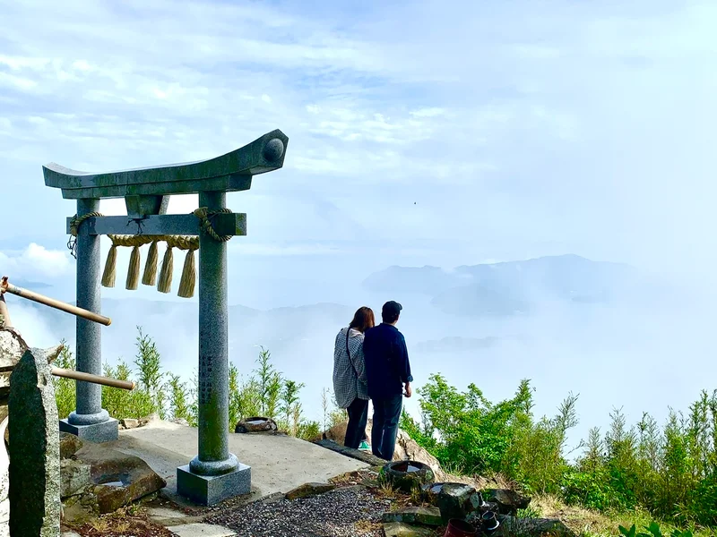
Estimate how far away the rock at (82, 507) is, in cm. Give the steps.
Edge pixels: (61, 507), (98, 507)
Physical size ~ 29.4 cm
Apparent size = 98 - 61 = 37 px
Focal length ~ 680 px
Depth = focal length * physical size / apparent size = 680 * 29.4 / 37 = 540.3 cm
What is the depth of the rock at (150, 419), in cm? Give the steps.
Edge pixels: (138, 425), (158, 416)
Physical size ~ 30.7 cm
Apparent size = sqrt((158 - 138)**2 + (425 - 416)**2) = 22 px
Depth = focal length * physical size / apparent size = 680 * 30.7 / 22 = 948.9 cm
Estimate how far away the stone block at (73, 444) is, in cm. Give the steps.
Edge pixels: (67, 432), (67, 458)
Physical size ~ 24.1 cm
Apparent size = 458 - 432 = 26 px
Depth = focal length * physical size / apparent size = 680 * 24.1 / 26 = 630.3 cm
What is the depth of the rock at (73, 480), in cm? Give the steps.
Edge pixels: (69, 458), (69, 497)
Physical size ~ 30.9 cm
Apparent size = 497 - 458 = 39 px
Depth = focal length * physical size / apparent size = 680 * 30.9 / 39 = 538.8 cm
